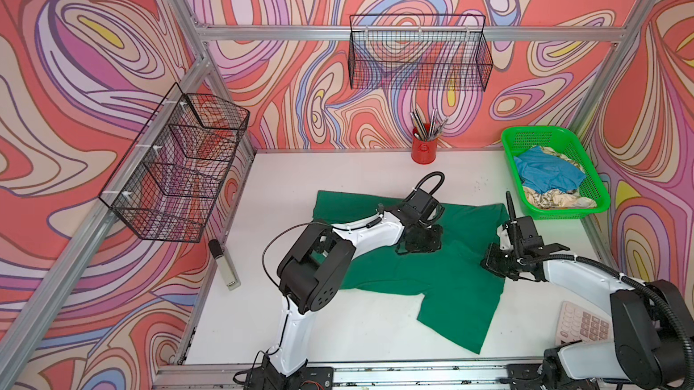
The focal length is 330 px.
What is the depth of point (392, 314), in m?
0.865
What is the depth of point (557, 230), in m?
1.027
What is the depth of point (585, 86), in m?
1.089
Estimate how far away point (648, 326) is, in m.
0.442
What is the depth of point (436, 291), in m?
0.881
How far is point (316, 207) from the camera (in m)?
1.061
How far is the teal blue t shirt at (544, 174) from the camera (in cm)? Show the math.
Edges: (513, 157), (574, 190)
Actual size: about 22.3 cm
Size in the image = sqrt((574 - 513)^2 + (190 - 157)^2) = 69 px
Depth = focal length * actual size / size in the image = 330 * 22.3 / 69 = 106.7 cm
